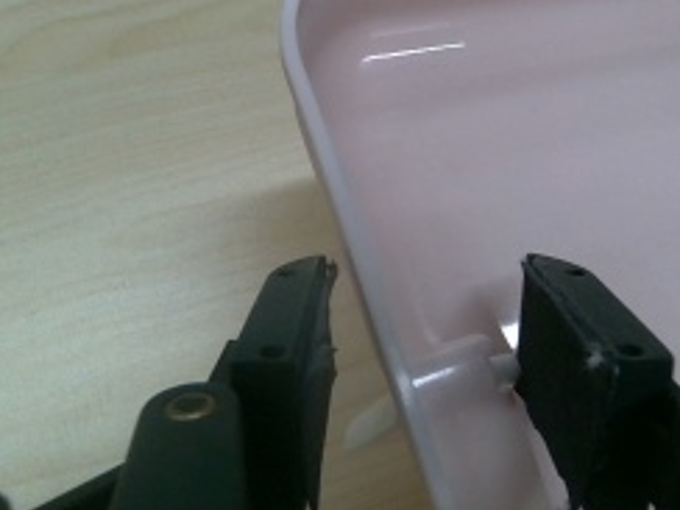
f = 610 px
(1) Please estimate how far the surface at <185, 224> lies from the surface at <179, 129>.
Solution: About 3.1 cm.
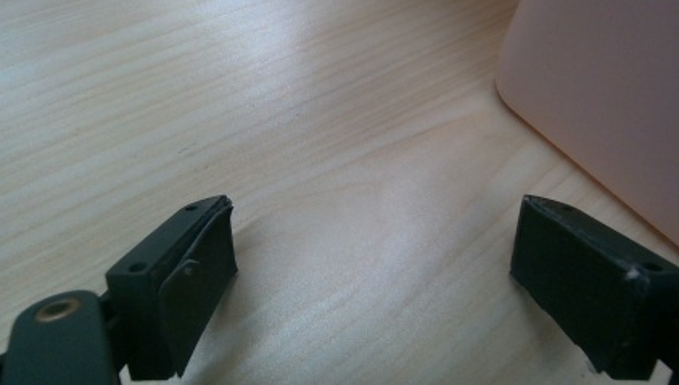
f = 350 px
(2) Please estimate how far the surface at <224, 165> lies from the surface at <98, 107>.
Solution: About 5.7 cm.
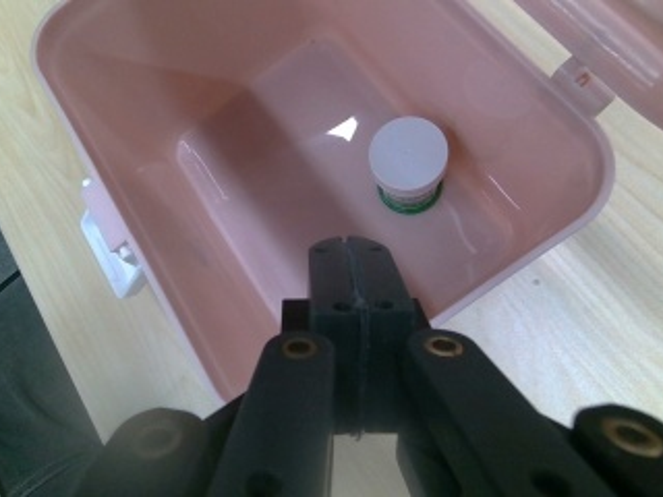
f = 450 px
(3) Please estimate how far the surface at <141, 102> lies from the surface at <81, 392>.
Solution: About 19.9 cm.
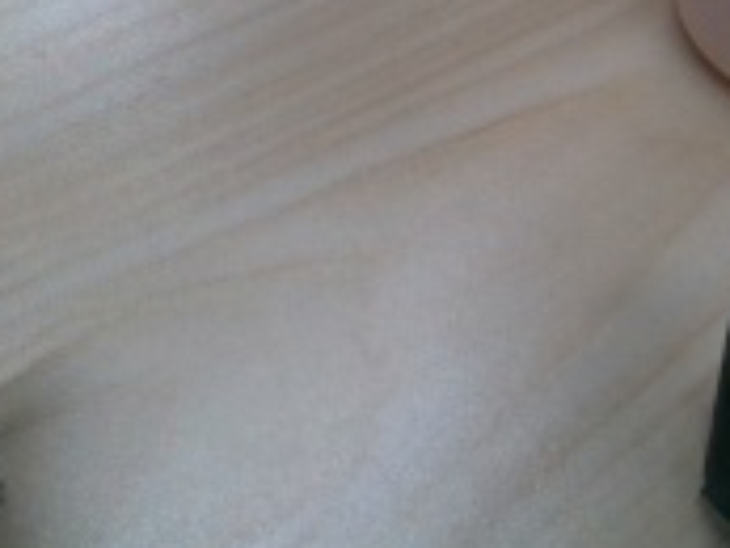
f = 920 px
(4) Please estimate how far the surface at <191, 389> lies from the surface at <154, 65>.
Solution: About 5.0 cm.
